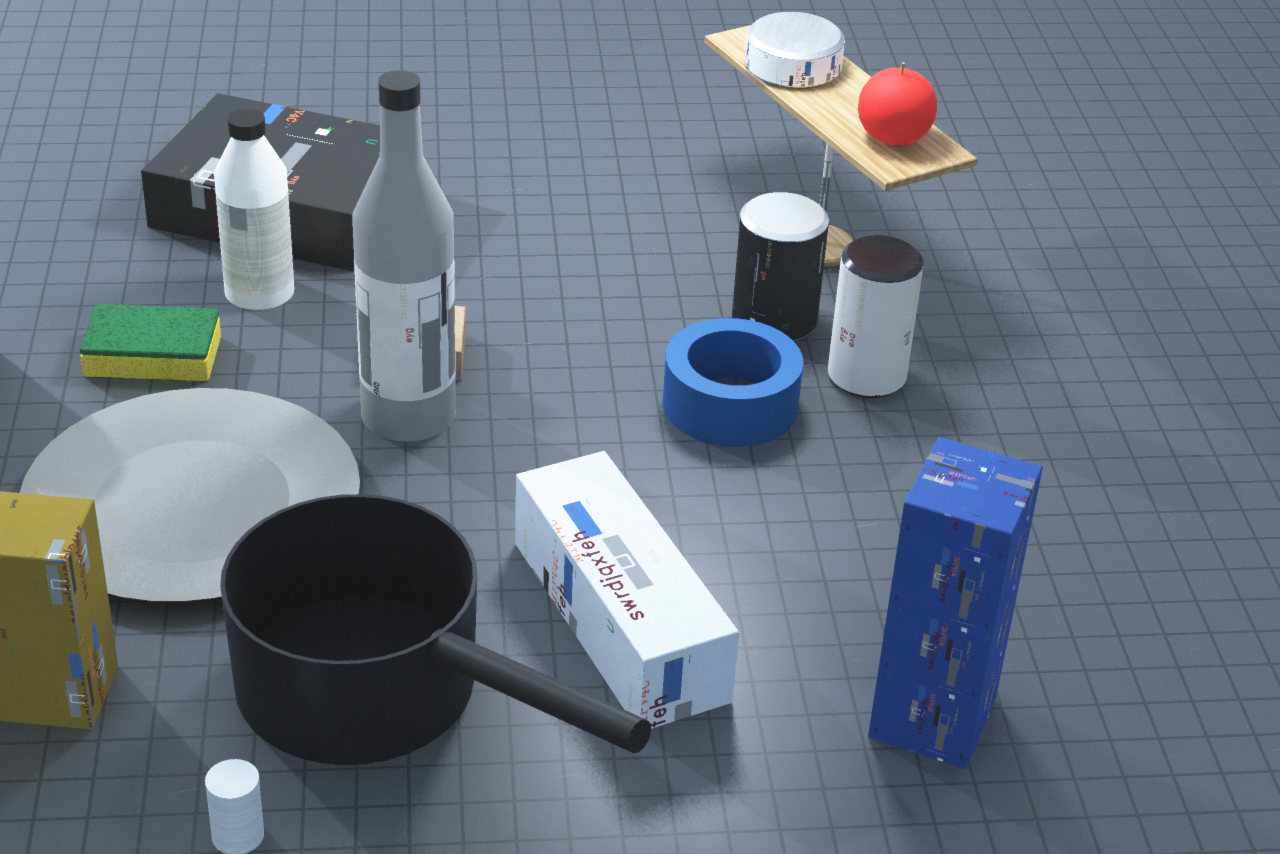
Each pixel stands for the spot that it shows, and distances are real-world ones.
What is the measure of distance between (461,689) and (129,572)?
0.276m

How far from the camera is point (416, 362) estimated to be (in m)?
1.654

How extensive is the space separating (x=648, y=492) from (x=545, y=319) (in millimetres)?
246

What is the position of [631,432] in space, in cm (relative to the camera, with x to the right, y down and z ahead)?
(-0.7, 0.4, 172.1)

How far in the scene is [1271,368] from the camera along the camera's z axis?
1.831 m

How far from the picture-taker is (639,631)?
143.8 cm

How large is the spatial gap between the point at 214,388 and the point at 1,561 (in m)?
0.390

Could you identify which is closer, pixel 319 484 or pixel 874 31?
pixel 319 484

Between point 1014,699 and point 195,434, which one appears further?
point 195,434

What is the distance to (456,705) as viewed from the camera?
1450mm

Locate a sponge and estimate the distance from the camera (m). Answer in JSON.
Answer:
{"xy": [150, 342], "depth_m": 1.741}

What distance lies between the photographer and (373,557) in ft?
5.006

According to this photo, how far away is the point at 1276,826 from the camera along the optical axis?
4.644 feet

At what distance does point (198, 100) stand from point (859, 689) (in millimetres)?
989

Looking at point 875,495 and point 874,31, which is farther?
point 874,31

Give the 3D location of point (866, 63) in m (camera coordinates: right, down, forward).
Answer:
(0.236, -0.379, 2.235)

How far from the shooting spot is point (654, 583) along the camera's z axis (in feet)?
4.844

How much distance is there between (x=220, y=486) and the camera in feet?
5.376
